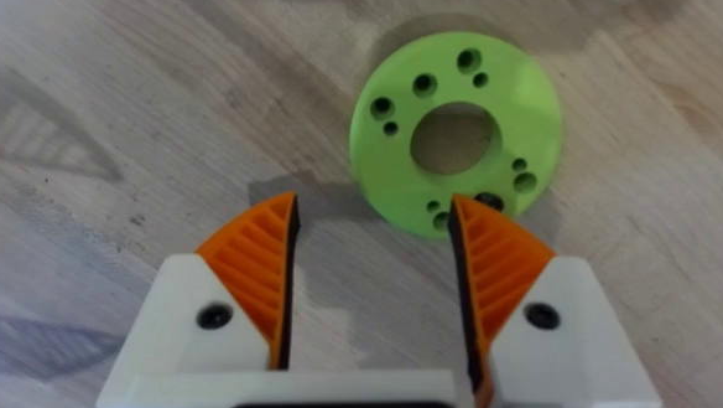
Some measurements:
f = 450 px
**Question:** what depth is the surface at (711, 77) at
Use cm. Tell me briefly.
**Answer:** 20 cm from the camera.

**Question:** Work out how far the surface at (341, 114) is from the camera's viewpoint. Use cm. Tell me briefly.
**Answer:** Close to 21 cm.

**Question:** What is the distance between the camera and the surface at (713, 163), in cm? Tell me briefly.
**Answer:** Estimated at 21 cm.

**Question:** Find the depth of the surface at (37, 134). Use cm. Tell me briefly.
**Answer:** About 22 cm.

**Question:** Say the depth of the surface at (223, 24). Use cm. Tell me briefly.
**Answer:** Estimated at 19 cm.

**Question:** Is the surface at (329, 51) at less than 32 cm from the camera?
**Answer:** yes

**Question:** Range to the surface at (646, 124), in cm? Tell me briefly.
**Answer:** I'd say 21 cm.

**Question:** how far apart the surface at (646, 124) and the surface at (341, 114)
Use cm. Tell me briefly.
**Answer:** Around 14 cm.

